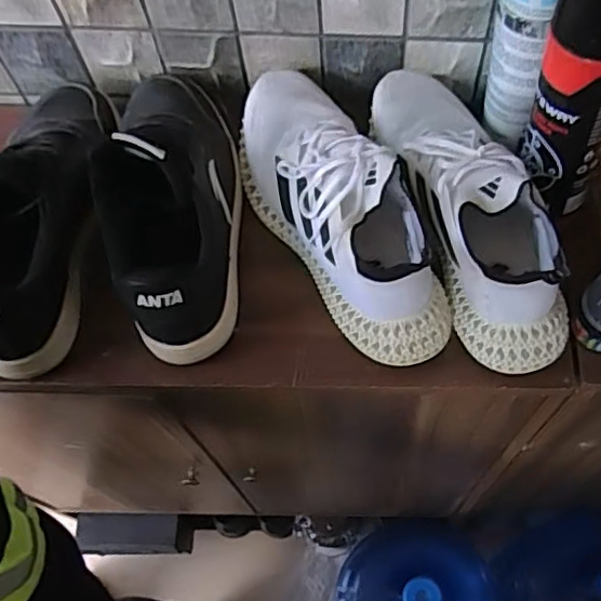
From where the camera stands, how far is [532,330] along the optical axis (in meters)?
0.489

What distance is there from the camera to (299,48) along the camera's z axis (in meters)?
0.642

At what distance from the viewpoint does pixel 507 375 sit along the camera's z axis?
511 mm

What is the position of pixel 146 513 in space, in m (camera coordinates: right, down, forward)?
(-0.270, 0.387, 1.104)

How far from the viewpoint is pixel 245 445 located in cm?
71.8

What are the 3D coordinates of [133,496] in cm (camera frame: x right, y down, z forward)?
(-27.2, 33.3, 103.5)

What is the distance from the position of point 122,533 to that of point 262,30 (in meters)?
0.866

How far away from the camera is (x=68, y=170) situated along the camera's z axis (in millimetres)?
577

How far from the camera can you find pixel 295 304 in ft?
1.897

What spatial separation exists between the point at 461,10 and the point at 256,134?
0.208 m

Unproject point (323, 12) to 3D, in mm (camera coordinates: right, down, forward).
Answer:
(27, -242, 607)

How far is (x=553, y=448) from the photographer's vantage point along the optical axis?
0.686m

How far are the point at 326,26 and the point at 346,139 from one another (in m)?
0.132

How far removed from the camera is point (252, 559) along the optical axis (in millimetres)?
1253

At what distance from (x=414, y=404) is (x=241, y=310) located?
0.178 metres

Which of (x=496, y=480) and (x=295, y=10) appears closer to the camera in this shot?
(x=295, y=10)

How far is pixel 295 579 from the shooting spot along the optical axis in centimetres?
124.3

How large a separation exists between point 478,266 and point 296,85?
0.254 m

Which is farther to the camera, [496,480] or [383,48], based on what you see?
[496,480]

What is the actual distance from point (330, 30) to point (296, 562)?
1.010m

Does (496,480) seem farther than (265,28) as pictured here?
Yes
